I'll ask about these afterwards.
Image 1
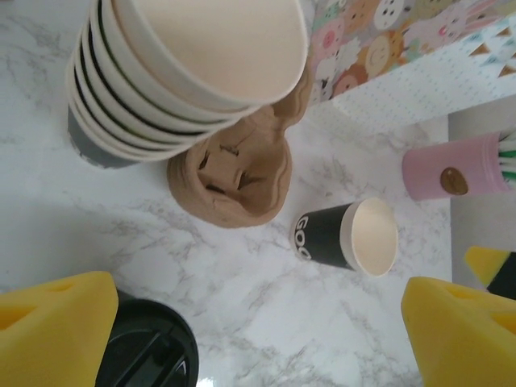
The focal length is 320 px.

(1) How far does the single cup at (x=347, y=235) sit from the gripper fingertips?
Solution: Estimated at 9.8 inches.
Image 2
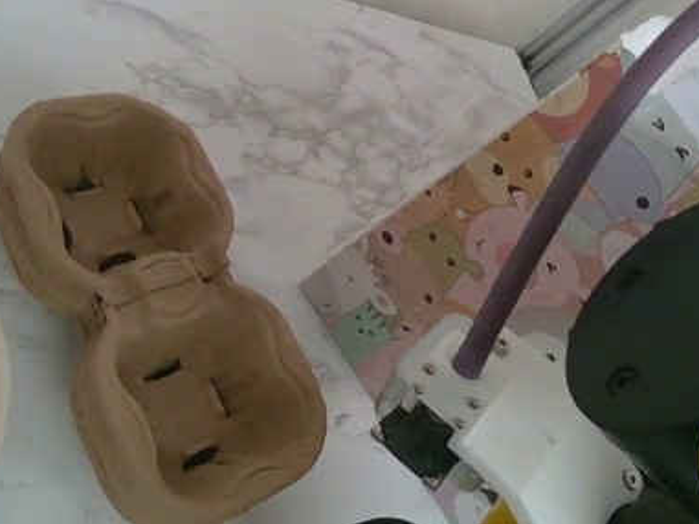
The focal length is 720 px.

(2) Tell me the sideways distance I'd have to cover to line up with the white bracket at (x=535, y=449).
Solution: 2.0 inches to the right, roughly.
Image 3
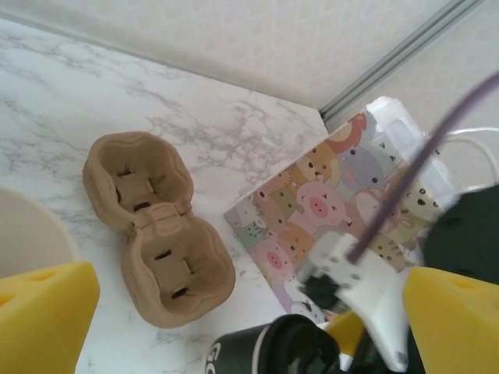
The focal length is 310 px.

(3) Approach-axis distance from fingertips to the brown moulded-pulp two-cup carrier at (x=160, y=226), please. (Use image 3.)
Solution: Looks like 7.3 inches.
